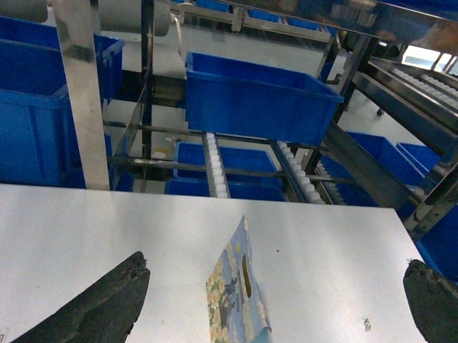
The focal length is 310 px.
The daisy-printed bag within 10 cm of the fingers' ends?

no

